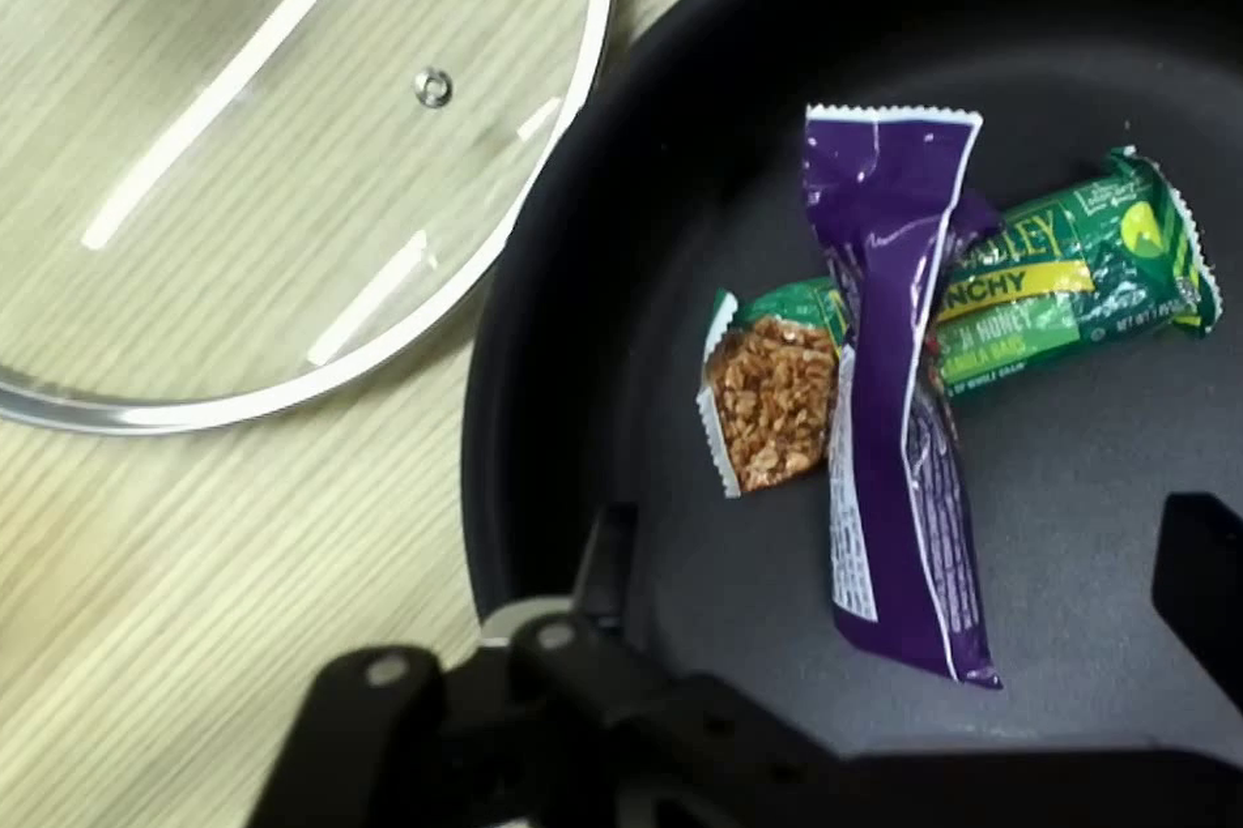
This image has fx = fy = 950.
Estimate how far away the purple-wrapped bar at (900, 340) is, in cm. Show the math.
Real span ≈ 13.7 cm
Edges: (900, 107), (901, 662)
Span in pixels = √((901 - 900)² + (662 - 107)²) = 555 px
Depth = focal length · real span / span in pixels = 950 · 13.7 / 555 = 23.5 cm
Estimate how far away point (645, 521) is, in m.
0.271
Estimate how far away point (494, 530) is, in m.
0.220
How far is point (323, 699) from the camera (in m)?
0.101
